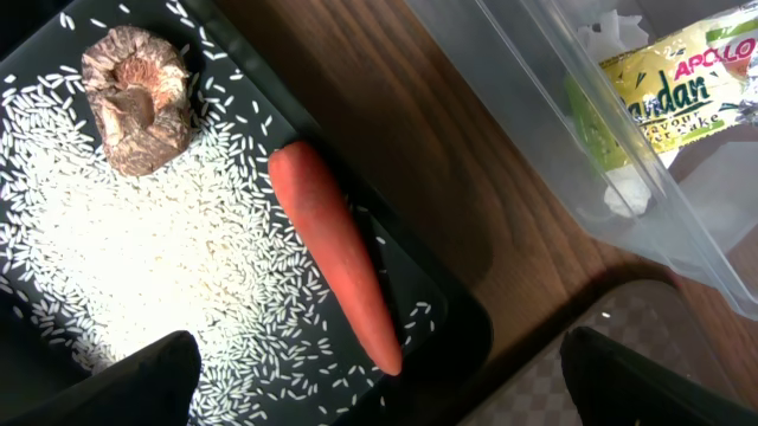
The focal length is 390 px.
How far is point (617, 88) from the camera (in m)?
0.193
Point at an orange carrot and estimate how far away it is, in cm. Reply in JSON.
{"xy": [306, 189], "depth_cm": 18.2}
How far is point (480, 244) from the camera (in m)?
0.234
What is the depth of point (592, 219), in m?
0.218
